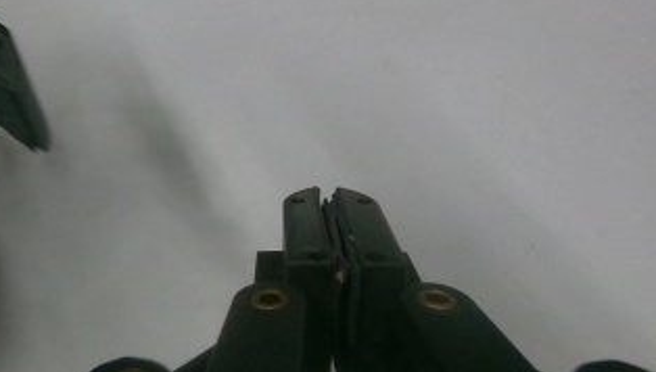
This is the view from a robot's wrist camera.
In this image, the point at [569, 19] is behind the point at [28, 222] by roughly 2.6 in.
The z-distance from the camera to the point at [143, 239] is 6.3 in.
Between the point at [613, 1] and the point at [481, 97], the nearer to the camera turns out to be the point at [481, 97].
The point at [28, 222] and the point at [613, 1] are 11.0 in apart.
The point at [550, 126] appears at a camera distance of 7.6 in.
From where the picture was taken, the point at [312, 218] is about 3.7 in away.
